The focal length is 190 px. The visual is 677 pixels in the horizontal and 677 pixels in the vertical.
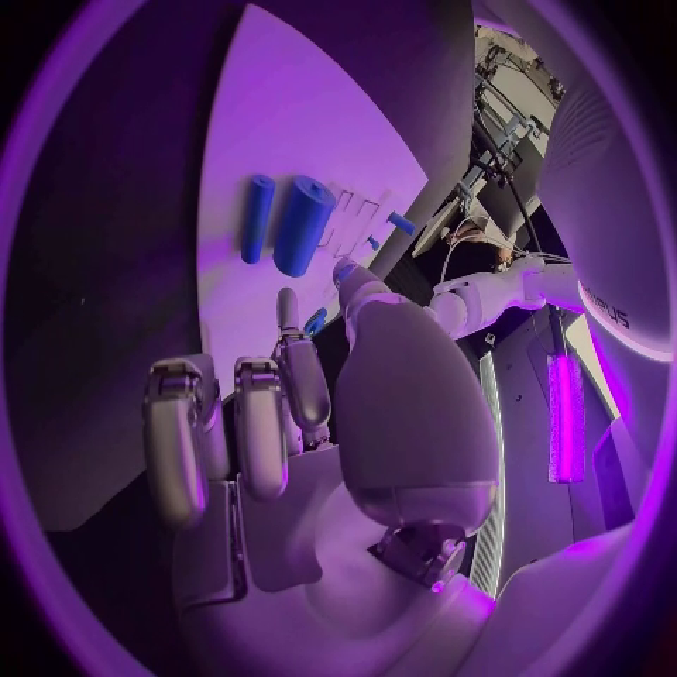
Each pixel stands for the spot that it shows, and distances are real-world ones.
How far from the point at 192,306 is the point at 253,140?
10.9 centimetres

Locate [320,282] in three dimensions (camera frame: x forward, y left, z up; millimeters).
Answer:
(292, 20, 70)

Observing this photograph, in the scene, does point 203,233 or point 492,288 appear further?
point 492,288

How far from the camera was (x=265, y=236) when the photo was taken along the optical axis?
0.451 ft

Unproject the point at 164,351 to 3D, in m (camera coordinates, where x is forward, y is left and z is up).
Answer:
(0.127, 0.149, -0.010)

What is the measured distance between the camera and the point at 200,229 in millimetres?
89

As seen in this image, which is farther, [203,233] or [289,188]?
[289,188]

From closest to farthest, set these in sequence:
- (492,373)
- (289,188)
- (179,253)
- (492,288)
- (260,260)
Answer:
1. (179,253)
2. (289,188)
3. (260,260)
4. (492,288)
5. (492,373)

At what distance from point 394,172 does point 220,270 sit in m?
0.219

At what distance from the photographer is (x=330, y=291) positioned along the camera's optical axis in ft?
1.171

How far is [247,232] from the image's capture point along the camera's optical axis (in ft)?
0.354

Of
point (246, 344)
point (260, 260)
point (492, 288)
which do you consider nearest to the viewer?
point (260, 260)

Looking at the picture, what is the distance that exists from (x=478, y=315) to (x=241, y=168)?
1.464 feet

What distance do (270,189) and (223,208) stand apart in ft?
0.099

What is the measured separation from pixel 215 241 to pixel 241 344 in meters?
0.151

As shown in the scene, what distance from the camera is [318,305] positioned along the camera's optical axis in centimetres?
36.5

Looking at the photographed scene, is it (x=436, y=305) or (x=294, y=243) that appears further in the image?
(x=436, y=305)

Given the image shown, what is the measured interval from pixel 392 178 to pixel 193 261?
238 mm

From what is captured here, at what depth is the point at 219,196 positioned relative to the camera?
0.278 feet

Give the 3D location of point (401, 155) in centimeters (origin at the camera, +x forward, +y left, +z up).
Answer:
(18.0, -8.2, 17.7)

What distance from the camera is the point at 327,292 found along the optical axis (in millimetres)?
355

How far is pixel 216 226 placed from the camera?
97mm

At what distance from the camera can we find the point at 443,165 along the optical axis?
0.308 m
